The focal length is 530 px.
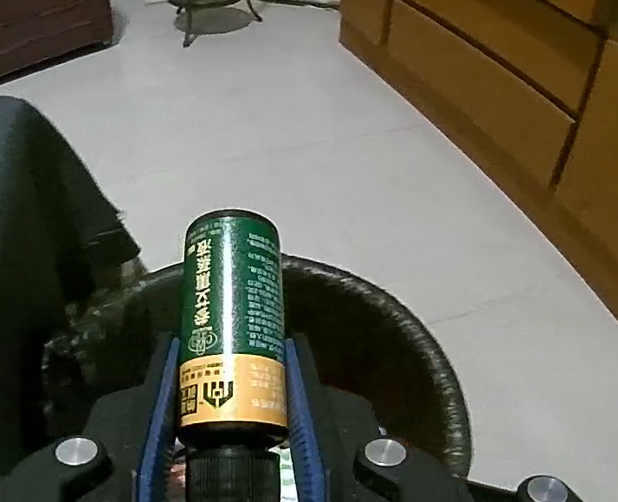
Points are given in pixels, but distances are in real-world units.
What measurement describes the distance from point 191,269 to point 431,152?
1.20m

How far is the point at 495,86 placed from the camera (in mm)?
1053

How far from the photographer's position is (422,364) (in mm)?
300

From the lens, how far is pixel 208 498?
96mm

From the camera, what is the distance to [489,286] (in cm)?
96.1

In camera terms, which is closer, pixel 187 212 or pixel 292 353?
pixel 292 353

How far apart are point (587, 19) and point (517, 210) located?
1.566ft

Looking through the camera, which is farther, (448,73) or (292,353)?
(448,73)

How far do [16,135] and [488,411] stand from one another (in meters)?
0.75

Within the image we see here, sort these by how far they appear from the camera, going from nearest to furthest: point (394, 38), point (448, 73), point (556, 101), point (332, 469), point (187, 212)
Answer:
1. point (332, 469)
2. point (556, 101)
3. point (187, 212)
4. point (448, 73)
5. point (394, 38)

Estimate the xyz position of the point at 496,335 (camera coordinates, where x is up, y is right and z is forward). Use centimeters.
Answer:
(-14.7, 32.7, 88.3)

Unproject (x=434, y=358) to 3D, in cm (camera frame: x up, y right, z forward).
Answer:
(-6.1, 7.3, 29.7)

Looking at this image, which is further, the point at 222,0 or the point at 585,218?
the point at 222,0

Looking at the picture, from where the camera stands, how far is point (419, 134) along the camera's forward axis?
1.30 m

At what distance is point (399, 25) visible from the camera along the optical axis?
4.250ft

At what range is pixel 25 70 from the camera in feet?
4.90

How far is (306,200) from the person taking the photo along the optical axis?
111.5cm

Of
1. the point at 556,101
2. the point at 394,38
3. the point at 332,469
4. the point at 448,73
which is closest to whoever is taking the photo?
the point at 332,469

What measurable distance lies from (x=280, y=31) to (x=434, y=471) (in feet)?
5.96

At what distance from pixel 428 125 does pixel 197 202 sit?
0.64m

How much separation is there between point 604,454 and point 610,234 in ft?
1.27

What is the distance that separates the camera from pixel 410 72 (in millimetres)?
1336

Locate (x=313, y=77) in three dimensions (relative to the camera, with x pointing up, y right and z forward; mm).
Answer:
(500, 21, 1493)
